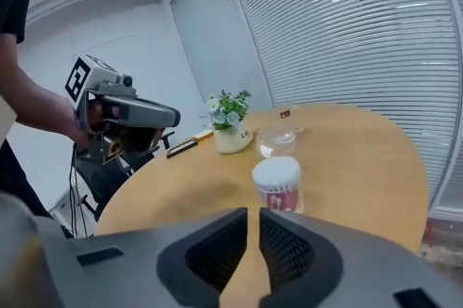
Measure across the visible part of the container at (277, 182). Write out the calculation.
True span: about 5.0 cm
Edges: (255, 184), (300, 184)
Span in pixels = 300 - 255 = 45 px
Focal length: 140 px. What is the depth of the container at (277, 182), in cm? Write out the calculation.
Distance from the camera = focal length * true span / span in pixels = 140 * 5.0 / 45 = 15.6 cm
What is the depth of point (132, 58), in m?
1.328
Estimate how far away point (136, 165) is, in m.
1.088
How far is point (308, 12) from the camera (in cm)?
56.1
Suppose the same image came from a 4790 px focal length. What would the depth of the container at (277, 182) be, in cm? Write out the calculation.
Distance from the camera = focal length * true span / span in pixels = 4790 * 5.0 / 45 = 532.2 cm
